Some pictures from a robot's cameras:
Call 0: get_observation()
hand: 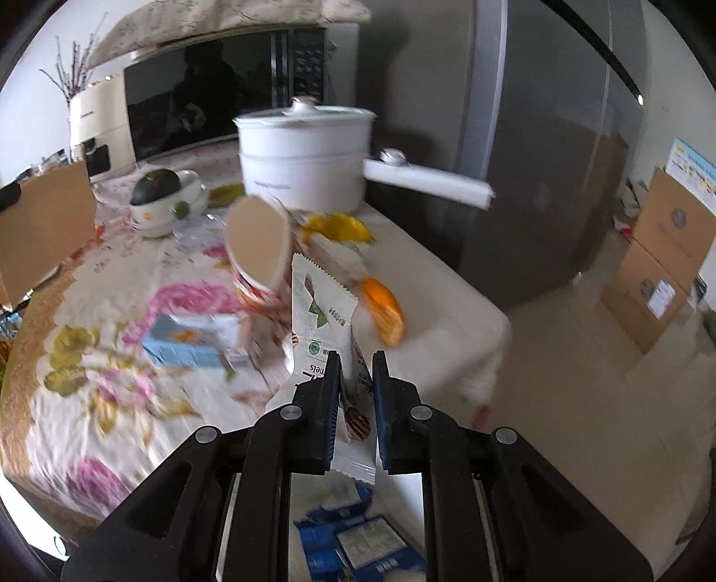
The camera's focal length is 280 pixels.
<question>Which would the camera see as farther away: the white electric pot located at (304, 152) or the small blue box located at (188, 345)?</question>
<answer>the white electric pot</answer>
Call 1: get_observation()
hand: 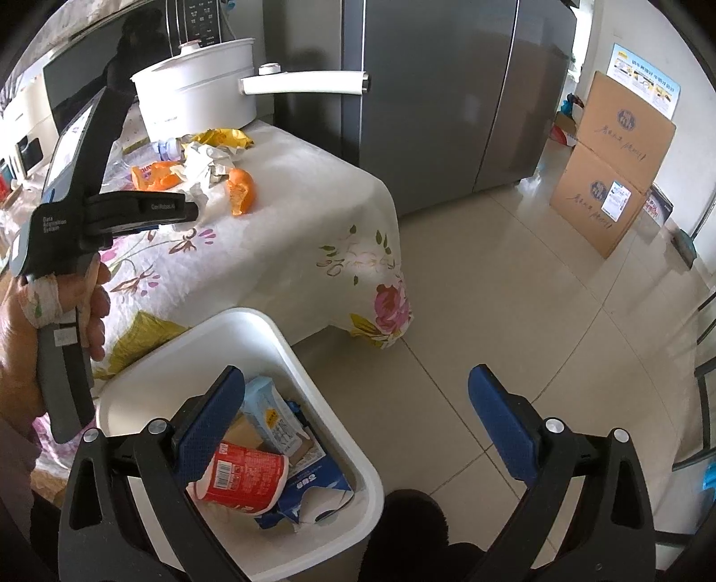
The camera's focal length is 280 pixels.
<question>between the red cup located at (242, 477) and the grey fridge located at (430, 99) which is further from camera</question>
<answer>the grey fridge</answer>
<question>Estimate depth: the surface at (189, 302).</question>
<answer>~191 mm</answer>
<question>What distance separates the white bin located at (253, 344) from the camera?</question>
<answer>~263 mm</answer>
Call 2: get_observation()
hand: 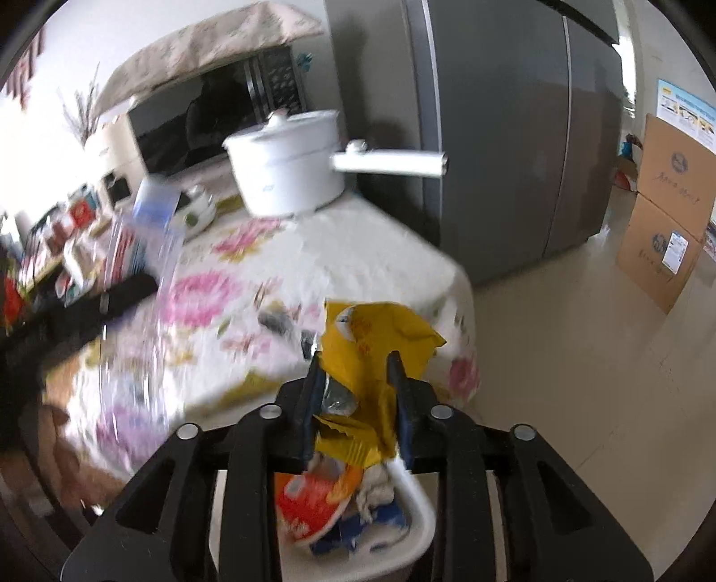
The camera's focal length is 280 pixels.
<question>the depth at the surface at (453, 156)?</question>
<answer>~425 mm</answer>
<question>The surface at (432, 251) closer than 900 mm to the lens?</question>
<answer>yes</answer>
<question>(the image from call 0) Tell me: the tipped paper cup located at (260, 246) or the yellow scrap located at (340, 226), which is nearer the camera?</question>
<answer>the tipped paper cup</answer>
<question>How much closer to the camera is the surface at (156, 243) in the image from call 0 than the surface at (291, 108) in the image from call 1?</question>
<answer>220 mm</answer>
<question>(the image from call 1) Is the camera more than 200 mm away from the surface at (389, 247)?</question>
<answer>yes</answer>
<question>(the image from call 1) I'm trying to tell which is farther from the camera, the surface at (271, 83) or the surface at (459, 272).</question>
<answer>the surface at (459, 272)</answer>
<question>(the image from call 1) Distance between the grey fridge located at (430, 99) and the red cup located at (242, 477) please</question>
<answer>~663 mm</answer>
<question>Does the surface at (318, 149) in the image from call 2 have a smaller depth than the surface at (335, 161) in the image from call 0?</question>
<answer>no</answer>
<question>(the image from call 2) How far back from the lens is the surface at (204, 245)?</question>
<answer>~486 mm</answer>
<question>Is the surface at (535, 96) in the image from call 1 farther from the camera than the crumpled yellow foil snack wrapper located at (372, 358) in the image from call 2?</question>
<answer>yes</answer>
